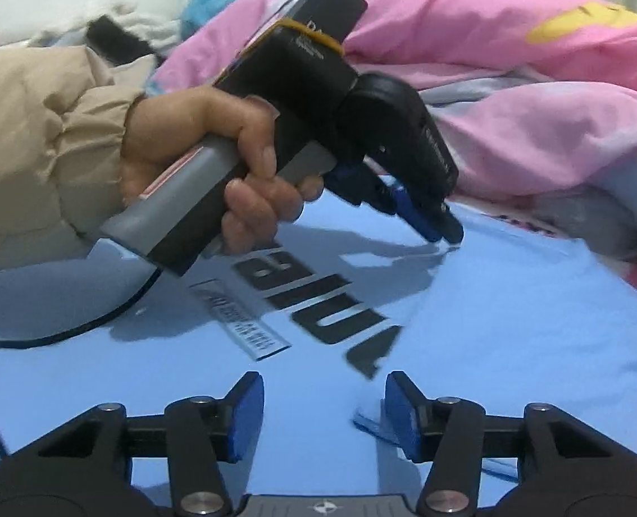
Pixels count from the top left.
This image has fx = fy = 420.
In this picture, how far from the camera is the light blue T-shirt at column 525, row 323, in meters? Roughly 0.225m from the viewpoint.
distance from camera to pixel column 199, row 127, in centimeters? It's about 18.6cm away.
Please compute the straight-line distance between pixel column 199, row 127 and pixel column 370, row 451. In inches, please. 6.3in
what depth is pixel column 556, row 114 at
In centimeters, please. It's about 31.4cm away.
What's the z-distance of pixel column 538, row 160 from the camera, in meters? Pixel column 538, row 160 sits about 0.333m away.
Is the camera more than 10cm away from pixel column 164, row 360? Yes
